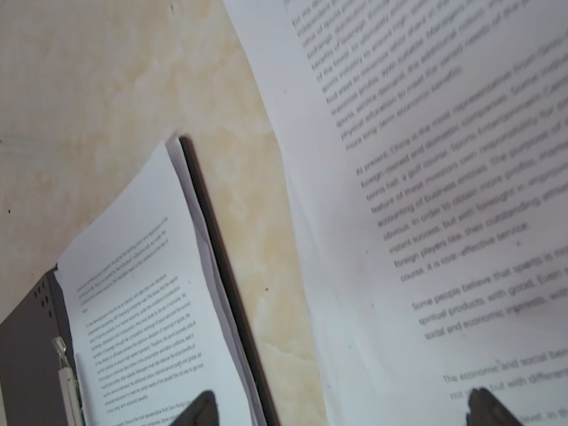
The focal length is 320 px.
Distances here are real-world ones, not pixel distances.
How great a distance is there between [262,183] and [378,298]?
91 millimetres

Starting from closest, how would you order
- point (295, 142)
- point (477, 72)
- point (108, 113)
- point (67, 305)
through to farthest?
point (477, 72) → point (295, 142) → point (108, 113) → point (67, 305)

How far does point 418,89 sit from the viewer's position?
131 millimetres

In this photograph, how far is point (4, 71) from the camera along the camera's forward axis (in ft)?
1.542

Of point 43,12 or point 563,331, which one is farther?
point 43,12

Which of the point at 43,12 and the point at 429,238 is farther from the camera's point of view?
the point at 43,12

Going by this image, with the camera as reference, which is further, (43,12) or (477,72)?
(43,12)

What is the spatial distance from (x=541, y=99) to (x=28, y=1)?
51.3 cm

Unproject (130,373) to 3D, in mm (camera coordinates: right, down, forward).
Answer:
(-121, 123, 280)

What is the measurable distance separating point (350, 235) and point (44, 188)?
14.90 inches

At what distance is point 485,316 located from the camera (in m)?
0.113

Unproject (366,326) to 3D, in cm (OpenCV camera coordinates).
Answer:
(4.0, 5.2, 14.7)

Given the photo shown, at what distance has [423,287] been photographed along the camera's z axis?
129 mm

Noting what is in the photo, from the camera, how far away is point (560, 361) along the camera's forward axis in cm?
9.6

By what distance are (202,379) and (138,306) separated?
0.084 meters

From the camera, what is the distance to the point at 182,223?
0.231 meters

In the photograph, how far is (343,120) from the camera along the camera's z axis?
15.5 centimetres

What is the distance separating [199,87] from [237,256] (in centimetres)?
10.9

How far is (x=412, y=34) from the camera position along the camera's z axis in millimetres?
133

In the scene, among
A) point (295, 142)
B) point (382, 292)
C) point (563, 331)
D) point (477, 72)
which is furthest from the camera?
point (295, 142)

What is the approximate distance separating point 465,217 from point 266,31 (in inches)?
5.73

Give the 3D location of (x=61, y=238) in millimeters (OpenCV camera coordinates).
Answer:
(-222, 26, 372)

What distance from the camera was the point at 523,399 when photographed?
103mm
